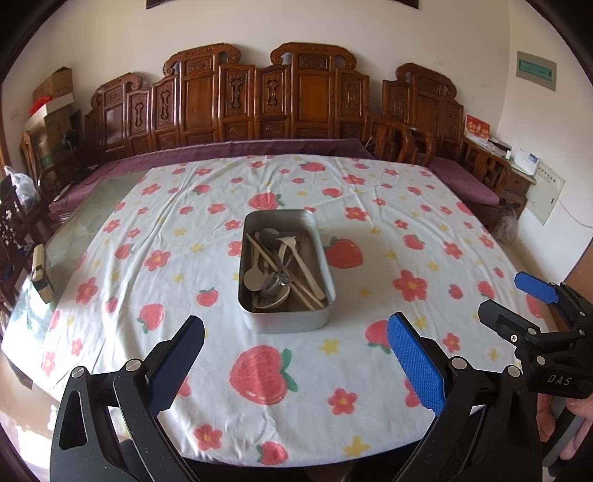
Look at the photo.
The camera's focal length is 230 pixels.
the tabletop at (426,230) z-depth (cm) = 47.5
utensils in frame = YES.
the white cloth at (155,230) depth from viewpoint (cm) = 43.9
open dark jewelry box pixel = No open dark jewelry box visible.
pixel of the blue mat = Blue mat not found.
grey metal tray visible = YES.
